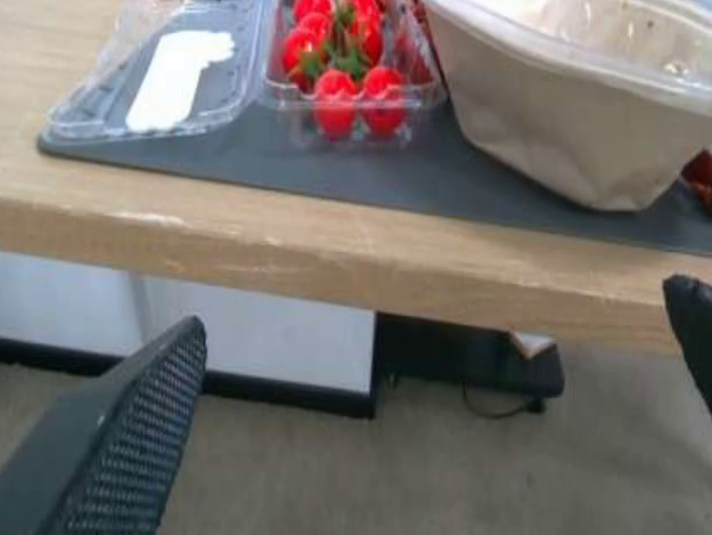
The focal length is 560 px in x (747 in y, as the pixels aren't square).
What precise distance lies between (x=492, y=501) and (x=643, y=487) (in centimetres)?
31.9

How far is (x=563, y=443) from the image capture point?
1126mm

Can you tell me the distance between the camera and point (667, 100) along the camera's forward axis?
0.626ft

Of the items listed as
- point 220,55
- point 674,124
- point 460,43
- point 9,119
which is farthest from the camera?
point 220,55

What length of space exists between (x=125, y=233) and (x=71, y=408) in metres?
0.158

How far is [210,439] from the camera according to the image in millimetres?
1076

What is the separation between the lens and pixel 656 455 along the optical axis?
1119mm

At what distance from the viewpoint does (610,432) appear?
115.4 cm

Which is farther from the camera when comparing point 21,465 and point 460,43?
point 460,43

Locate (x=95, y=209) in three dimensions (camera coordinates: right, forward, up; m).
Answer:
(-0.109, 0.237, 0.018)

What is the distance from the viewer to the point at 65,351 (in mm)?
1148

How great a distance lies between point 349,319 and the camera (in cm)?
105.0

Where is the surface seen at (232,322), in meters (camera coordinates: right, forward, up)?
(-0.232, 1.075, -0.081)

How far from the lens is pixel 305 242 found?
0.231 m

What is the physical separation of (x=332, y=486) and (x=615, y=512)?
54.2 cm

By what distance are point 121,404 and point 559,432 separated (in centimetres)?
118.3

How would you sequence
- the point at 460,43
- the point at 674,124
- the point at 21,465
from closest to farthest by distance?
the point at 21,465 < the point at 674,124 < the point at 460,43

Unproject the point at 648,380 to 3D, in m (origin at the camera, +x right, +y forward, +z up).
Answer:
(0.706, 1.273, -0.204)

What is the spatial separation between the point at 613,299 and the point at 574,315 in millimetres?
16

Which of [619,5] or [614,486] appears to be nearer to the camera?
[619,5]

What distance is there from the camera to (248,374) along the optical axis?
1.128 m

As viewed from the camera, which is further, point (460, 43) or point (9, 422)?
point (9, 422)

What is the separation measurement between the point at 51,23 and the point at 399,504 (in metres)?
0.813
